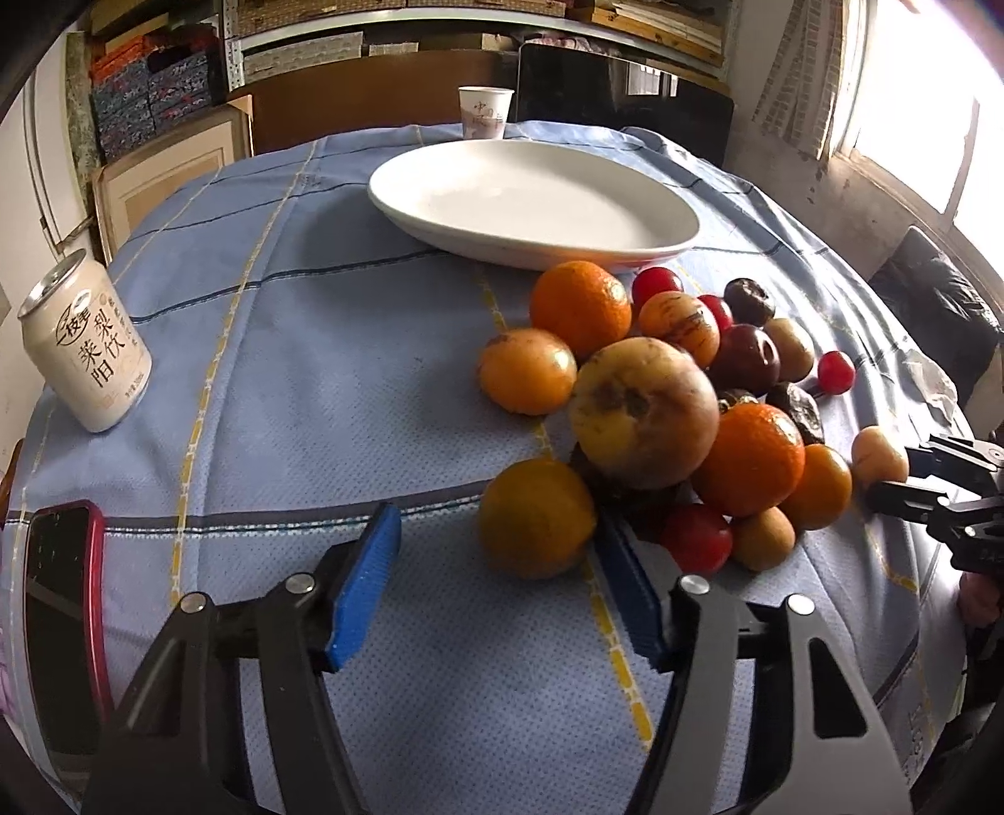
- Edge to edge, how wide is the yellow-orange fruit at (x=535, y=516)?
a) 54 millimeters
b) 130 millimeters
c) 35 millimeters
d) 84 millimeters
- c
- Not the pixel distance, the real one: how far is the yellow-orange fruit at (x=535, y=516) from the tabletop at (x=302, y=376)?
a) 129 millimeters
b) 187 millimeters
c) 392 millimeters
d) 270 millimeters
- a
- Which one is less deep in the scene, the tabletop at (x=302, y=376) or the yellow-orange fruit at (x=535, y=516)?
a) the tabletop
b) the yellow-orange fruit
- b
